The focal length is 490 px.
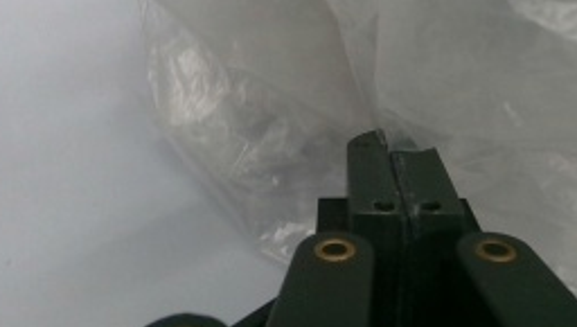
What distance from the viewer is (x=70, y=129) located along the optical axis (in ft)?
0.433

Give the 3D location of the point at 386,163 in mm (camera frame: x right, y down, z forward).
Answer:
(19, 0, 95)

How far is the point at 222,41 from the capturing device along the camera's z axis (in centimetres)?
13.6

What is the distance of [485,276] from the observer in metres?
0.065

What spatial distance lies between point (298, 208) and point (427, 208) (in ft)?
0.172

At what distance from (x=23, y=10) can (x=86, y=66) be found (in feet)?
0.085

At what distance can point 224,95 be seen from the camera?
0.435ft

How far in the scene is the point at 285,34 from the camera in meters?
0.136

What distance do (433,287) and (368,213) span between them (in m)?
0.016

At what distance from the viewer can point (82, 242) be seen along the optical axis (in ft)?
0.417

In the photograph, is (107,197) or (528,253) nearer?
(528,253)

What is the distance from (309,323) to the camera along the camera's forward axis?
5.9 cm

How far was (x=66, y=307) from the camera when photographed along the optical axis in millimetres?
122

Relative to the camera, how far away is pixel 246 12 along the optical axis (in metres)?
0.139

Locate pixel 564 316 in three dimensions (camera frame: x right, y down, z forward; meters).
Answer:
(0.033, 0.018, 0.056)

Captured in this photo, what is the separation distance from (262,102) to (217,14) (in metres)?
0.029

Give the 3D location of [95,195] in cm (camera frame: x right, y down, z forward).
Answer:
(-4.9, 0.8, 13.1)

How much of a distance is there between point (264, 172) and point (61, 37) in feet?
0.219

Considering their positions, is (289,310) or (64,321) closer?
(289,310)

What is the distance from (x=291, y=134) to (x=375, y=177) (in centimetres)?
4.4

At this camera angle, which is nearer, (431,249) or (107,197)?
(431,249)
